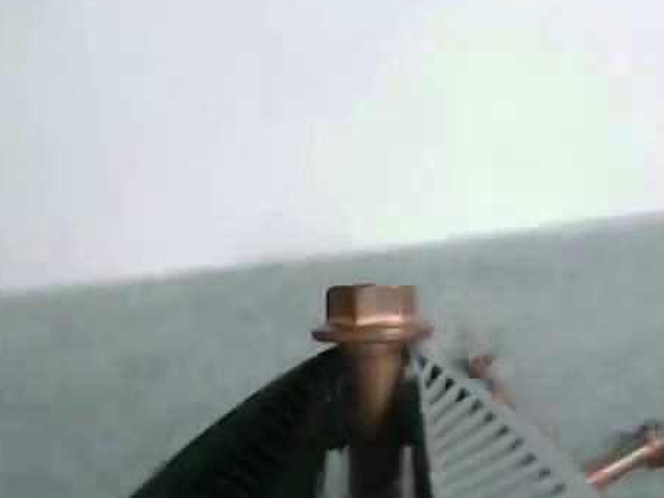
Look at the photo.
What's the depth of point 651,411 in this frame in mm? Tell me briefly.
Answer: I'd say 307 mm.
depth of point 57,152
Answer in mm. Tell me briefly.
Answer: That's 430 mm.
Where along the depth axis is point 331,61, counting from the camera in mm? Tell me briefly.
Answer: About 426 mm from the camera.
At what distance from the camera does point 616,239 appear in mm? Tell me briefly.
Answer: Roughly 479 mm from the viewpoint.
What's the 3D distance point 385,69 to point 57,152 in mm? Tell me briefly.
Answer: approx 215 mm
